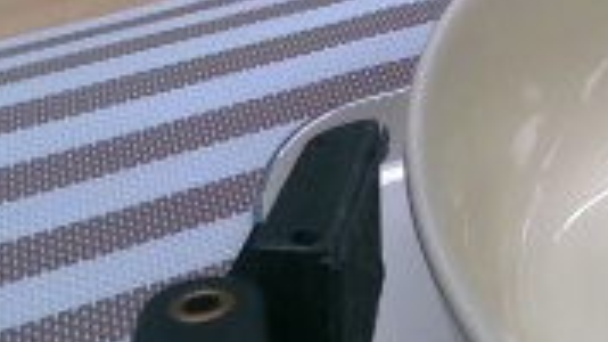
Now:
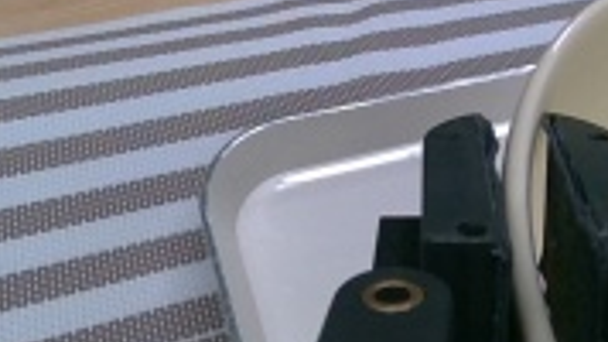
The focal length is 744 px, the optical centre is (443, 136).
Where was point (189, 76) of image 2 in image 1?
[242, 58]
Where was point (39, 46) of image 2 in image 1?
[72, 36]
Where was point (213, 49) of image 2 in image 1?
[270, 23]
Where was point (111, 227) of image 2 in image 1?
[149, 253]
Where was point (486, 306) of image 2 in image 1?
on the gripper
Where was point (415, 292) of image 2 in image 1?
on the gripper
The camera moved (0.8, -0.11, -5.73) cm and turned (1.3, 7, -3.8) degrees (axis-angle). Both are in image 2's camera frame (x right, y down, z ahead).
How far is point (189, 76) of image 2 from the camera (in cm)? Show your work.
Same point in image 1: (242, 58)
Lens distortion: small
With the camera's turn undone = (242, 58) rotated by (-1.3, -7, 3.8) degrees = (147, 55)
Parallax in x = 147 − 189 = -42 px
Pixels from centre = 147 − 443 = -296 px
Depth = (focal length × move right − pixels from centre × move ahead) / parallax = (744 × 0.8 − (-296) × (-5.73)) / (-42) = (595.2 − 1696.08) / (-42) = -1100.88 / (-42) = 26.2 cm
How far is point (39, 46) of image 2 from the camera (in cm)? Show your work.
Same point in image 1: (72, 36)
Lens distortion: small
With the camera's turn undone = (72, 36) rotated by (-1.3, -7, 3.8) degrees = (-40, 17)
Parallax in x = -40 − 39 = -79 px
Pixels from centre = -40 − 443 = -483 px
Depth = (focal length × move right − pixels from centre × move ahead) / parallax = (744 × 0.8 − (-483) × (-5.73)) / (-79) = (595.2 − 2767.59) / (-79) = -2172.39 / (-79) = 27.5 cm
